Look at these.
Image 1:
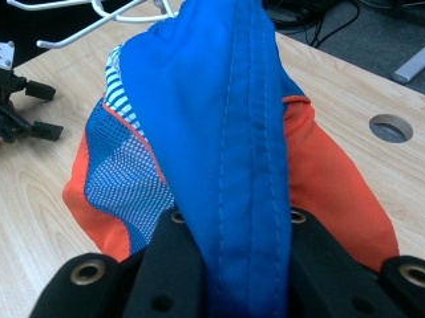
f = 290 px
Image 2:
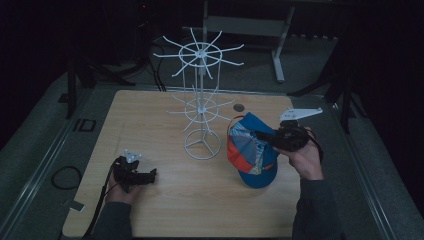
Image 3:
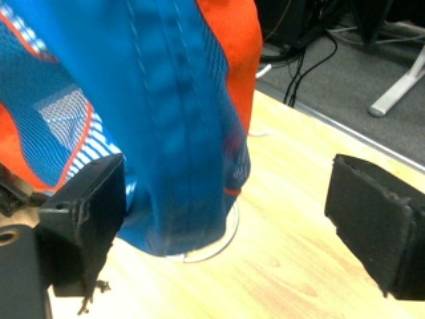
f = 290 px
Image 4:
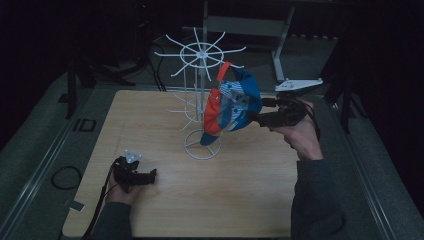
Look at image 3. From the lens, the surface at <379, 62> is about 66.3 inches away.
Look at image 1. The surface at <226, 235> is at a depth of 2.7 inches.
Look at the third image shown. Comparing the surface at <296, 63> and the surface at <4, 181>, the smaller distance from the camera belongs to the surface at <4, 181>.
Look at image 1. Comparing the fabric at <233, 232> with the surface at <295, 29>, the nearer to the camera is the fabric at <233, 232>.
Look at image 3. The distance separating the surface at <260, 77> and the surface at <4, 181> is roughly 58.2 inches.
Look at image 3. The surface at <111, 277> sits 14.0 inches from the camera.
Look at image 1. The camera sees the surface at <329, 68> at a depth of 18.4 inches.
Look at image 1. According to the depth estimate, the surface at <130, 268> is 2.8 inches from the camera.
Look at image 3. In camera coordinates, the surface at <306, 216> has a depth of 15.9 inches.
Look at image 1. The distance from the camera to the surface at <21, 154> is 15.4 inches.
